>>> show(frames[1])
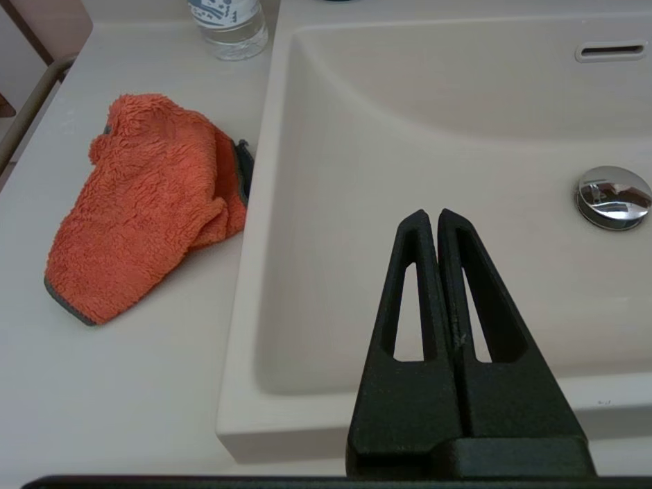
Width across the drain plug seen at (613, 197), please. The real-world width of the drain plug seen at (613, 197) is close to 6.6cm.
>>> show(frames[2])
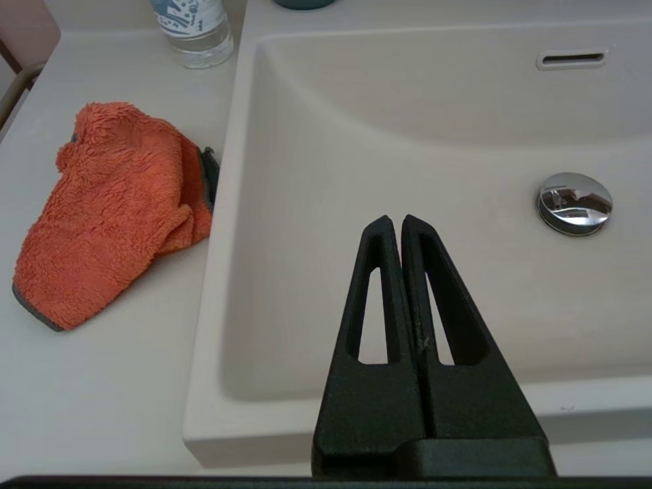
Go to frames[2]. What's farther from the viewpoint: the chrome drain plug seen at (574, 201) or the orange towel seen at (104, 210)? Of the chrome drain plug seen at (574, 201) and the orange towel seen at (104, 210), the more distant from the viewpoint is the chrome drain plug.
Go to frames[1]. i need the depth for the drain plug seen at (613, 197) The drain plug seen at (613, 197) sits 41.9cm from the camera.
